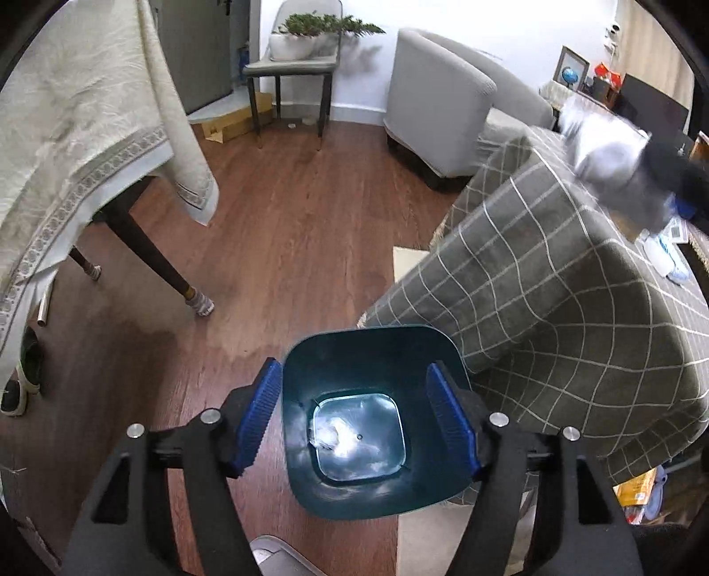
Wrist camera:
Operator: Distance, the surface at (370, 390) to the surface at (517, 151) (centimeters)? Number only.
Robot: 50.3
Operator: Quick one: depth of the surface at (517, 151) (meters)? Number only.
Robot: 0.253
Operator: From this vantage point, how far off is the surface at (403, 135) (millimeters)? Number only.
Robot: 1012
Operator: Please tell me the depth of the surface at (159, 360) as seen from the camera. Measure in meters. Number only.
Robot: 0.534
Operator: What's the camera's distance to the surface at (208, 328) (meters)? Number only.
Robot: 0.603
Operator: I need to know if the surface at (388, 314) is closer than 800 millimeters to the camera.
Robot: Yes
